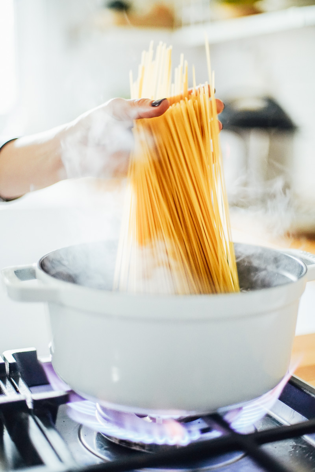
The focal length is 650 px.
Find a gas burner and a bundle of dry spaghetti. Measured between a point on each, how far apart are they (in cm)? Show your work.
Gas burner: at (134, 448), depth: about 62.2 cm
Bundle of dry spaghetti: at (176, 190), depth: about 68.3 cm
Gap in the image plane: about 25.4 cm
Depth gap = 68.3 - 62.2 = 6.1 cm
Distance = sqrt(gap in the image plane^2 + depth gap^2) = sqrt(25.4^2 + 6.1^2) = 26.1 cm
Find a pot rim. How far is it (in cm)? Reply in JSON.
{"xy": [174, 303], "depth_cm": 55.0}
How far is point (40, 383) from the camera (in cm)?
72.8
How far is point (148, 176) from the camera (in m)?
0.675
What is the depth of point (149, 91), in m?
0.725
